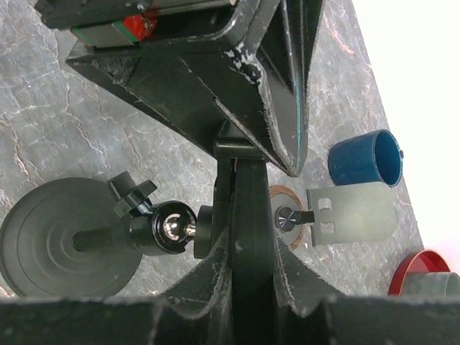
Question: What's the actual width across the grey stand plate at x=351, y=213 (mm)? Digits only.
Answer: 89

